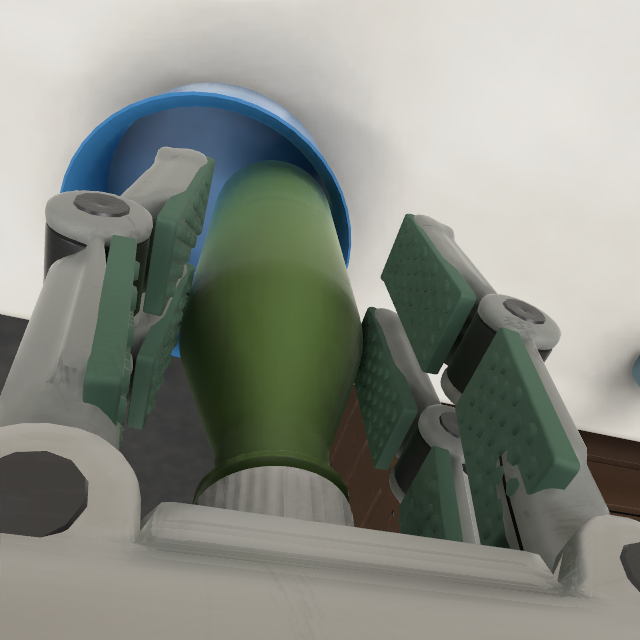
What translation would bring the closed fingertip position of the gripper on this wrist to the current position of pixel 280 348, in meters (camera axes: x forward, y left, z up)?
(-0.016, 0.001, -0.012)

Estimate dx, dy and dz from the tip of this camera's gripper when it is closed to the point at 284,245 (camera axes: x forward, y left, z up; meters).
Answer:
(0.011, 0.002, 0.015)

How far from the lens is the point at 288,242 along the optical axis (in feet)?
0.468

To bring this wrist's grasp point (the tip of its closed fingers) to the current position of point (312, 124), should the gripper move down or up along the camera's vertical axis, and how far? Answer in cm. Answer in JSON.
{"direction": "up", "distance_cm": 9.2}

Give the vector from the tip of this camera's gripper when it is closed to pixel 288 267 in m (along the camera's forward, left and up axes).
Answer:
(0.001, 0.000, 0.008)

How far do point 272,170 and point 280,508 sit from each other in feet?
0.502

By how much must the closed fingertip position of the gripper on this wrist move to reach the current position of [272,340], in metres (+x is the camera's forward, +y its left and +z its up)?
(-0.015, 0.003, -0.010)

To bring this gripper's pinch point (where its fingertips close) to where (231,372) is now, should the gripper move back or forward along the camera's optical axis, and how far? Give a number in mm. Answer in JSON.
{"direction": "back", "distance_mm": 18}

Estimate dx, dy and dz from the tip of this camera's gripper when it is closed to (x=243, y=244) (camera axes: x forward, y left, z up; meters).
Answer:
(0.013, 0.014, 0.016)

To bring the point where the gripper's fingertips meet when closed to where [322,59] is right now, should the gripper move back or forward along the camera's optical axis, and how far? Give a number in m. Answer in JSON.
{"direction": "forward", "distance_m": 0.108}

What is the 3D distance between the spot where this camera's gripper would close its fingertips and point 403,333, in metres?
0.035

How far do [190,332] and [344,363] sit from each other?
0.130ft

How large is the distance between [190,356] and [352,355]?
1.60 inches

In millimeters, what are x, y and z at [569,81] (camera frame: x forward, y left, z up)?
(249, -123, 118)

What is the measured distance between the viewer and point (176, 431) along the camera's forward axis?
138.4 centimetres

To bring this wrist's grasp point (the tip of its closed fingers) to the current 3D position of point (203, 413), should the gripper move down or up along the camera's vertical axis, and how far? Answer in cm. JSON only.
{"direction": "down", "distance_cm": 2.6}

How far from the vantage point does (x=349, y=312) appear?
13.4 cm

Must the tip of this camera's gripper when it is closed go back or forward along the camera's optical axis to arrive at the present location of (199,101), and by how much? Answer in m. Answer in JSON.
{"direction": "forward", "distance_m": 0.065}

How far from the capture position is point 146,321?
11.0 centimetres

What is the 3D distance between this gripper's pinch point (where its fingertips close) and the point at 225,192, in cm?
9.1
